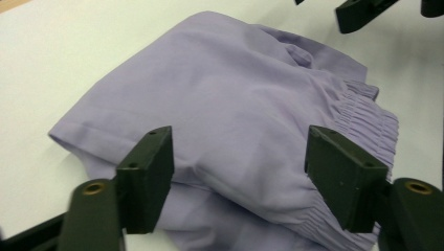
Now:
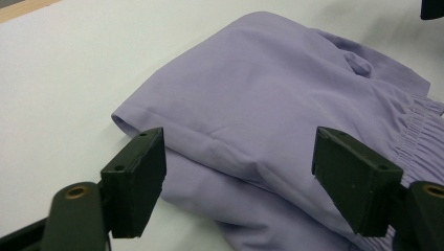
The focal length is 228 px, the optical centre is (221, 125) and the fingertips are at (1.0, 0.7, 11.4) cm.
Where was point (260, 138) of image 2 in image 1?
[198, 141]
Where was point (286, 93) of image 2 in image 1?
[228, 92]
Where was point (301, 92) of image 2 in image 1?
[243, 89]
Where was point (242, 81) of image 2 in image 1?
[184, 84]
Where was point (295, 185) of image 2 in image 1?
[231, 184]
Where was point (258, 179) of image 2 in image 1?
[197, 181]
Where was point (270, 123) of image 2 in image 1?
[210, 125]
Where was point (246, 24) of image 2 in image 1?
[189, 26]
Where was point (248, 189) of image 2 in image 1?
[190, 193]
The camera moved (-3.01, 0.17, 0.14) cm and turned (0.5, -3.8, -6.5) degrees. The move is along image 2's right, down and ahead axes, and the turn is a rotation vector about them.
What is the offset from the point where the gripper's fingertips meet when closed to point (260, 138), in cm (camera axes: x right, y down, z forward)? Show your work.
In image 1: (198, 141)
Lens distortion: small
Corrected for the turn = (198, 141) rotated by (-0.5, 3.8, 6.5) degrees = (211, 141)
Parallax in x = 211 - 260 = -49 px
Pixels from centre = 211 - 221 = -10 px
Depth = (focal length × move right - pixels from centre × move ahead) / parallax = (228 × (-3.01) - (-10) × 0.14) / (-49) = (-686.28 - (-1.4)) / (-49) = -684.88 / (-49) = 14.0 cm
Right of the camera = (x - centre x) × depth / focal length = (260 - 221) × 14.0 / 228 = 2.4 cm
Down from the camera = (y - centre y) × depth / focal length = (138 - 125) × 14.0 / 228 = 0.8 cm
From the fingertips = (right, down, depth) - fingertips = (2.4, 0.8, 14.0) - (1.0, 0.7, 11.4) = (1.4, 0.1, 2.6) cm
Would the fingertips close on that exact spot? no
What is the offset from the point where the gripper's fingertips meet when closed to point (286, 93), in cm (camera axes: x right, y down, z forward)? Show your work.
In image 1: (228, 92)
Lens distortion: small
Corrected for the turn = (228, 92) rotated by (-0.5, 3.8, 6.5) degrees = (247, 96)
Parallax in x = 247 - 286 = -39 px
Pixels from centre = 247 - 221 = 26 px
Depth = (focal length × move right - pixels from centre × move ahead) / parallax = (228 × (-3.01) - 26 × 0.14) / (-39) = (-686.28 - 3.64) / (-39) = -689.92 / (-39) = 17.7 cm
Right of the camera = (x - centre x) × depth / focal length = (286 - 221) × 17.7 / 228 = 5.0 cm
Down from the camera = (y - centre y) × depth / focal length = (93 - 125) × 17.7 / 228 = -2.5 cm
From the fingertips = (right, down, depth) - fingertips = (5.0, -2.5, 17.7) - (1.0, 0.7, 11.4) = (4.0, -3.2, 6.3) cm
Would the fingertips close on that exact spot? no
